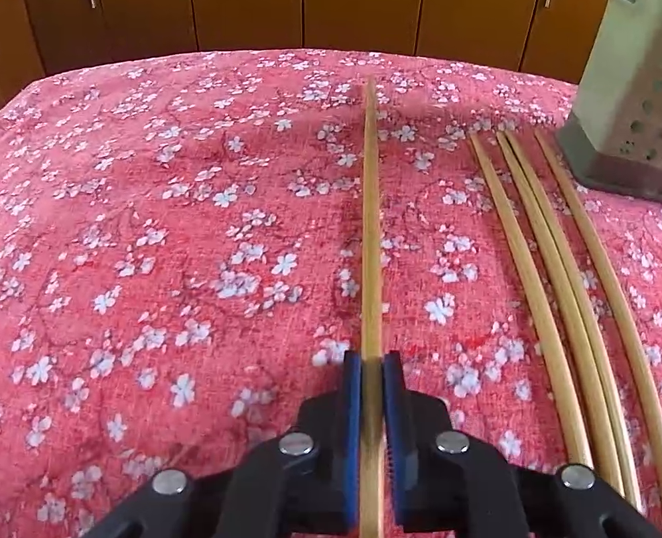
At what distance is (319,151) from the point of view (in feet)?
0.635

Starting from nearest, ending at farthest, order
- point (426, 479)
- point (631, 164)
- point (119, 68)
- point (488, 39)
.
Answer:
1. point (426, 479)
2. point (631, 164)
3. point (119, 68)
4. point (488, 39)

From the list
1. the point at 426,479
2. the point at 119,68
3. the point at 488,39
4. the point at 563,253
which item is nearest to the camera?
the point at 426,479

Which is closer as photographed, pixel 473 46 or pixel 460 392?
pixel 460 392

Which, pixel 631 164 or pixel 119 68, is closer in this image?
pixel 631 164

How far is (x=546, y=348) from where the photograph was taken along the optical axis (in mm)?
126

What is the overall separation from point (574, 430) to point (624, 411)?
0.092 ft

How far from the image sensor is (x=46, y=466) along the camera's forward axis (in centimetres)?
9.9

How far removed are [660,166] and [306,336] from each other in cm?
20.8

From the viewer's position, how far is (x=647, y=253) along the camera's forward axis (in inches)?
6.09

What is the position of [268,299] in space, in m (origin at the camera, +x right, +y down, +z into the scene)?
(-0.022, 0.011, 0.141)

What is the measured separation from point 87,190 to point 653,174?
0.305 metres

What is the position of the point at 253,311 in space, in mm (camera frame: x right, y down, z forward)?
(-27, 14, 138)

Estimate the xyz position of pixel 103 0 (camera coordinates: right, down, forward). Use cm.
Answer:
(-82.4, -92.7, 103.4)

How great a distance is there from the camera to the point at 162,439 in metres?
0.109

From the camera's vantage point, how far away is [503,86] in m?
0.247

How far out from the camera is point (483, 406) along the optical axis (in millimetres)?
117

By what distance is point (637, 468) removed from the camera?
0.319ft

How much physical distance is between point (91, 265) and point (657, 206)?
29.4 centimetres

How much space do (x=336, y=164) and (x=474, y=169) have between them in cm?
6.9

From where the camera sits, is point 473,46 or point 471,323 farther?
point 473,46

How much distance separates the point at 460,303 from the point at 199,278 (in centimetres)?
9.6

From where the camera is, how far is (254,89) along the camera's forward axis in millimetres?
234
